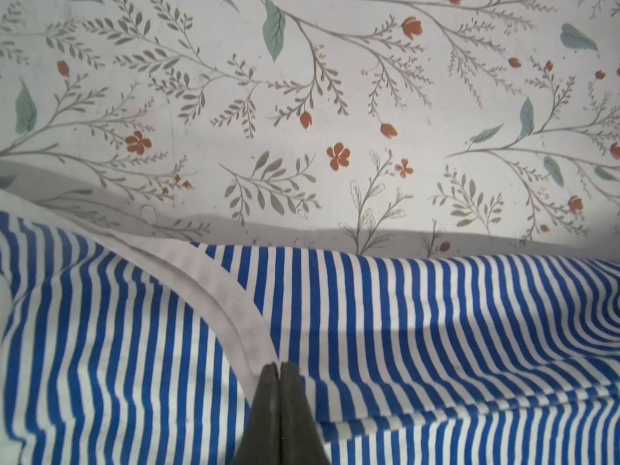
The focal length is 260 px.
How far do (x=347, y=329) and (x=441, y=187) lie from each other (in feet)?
0.364

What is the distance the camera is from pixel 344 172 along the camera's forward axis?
0.175 metres

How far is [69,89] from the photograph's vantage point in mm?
146

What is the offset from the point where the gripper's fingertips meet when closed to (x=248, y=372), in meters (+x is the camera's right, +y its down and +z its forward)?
(-0.017, 0.008, 0.020)

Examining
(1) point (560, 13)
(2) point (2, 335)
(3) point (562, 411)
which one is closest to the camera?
(2) point (2, 335)

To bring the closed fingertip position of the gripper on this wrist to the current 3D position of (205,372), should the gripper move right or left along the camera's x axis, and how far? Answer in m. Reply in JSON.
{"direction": "left", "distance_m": 0.043}

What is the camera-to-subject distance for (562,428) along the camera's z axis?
6.48 inches

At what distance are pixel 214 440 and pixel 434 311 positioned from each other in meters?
0.139

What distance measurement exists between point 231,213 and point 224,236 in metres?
0.014

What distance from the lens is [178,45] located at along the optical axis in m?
0.160

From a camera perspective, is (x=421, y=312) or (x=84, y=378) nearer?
(x=84, y=378)

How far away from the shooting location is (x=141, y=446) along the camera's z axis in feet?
0.406

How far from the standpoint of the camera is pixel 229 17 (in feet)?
0.552

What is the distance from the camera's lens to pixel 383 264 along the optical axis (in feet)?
0.524

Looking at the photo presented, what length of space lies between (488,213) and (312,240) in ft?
0.407

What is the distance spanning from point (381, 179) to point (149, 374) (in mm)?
172

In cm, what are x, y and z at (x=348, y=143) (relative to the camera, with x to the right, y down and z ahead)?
(2.4, -5.6, 17.7)

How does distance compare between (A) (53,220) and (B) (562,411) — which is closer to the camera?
(A) (53,220)

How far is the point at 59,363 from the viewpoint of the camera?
0.117 m

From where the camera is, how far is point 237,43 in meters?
0.168

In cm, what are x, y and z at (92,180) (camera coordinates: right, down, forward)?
(-13.2, -3.0, 14.5)

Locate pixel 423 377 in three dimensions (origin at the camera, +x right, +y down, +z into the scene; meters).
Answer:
(0.064, 0.077, 0.157)

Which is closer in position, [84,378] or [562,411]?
[84,378]

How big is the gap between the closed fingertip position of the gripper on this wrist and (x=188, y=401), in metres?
0.068

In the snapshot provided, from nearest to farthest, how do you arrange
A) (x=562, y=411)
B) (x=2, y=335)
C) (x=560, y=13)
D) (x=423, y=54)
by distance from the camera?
(x=2, y=335) → (x=562, y=411) → (x=423, y=54) → (x=560, y=13)

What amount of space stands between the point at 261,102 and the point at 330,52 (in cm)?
5.9

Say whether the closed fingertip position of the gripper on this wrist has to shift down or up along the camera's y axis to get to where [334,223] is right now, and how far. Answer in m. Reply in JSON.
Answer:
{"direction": "up", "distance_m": 0.056}
